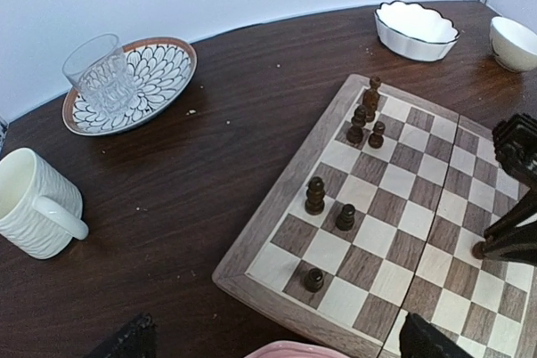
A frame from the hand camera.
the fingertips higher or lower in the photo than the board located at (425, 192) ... lower
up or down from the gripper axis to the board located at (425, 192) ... down
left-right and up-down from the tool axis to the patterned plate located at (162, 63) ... 17.9 cm to the left, then 7.7 cm up
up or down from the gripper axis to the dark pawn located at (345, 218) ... down
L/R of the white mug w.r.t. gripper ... left
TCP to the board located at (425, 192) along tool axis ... 16.6 cm
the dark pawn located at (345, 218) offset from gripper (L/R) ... 5.1 cm to the right
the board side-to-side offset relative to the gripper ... 13.5 cm to the right
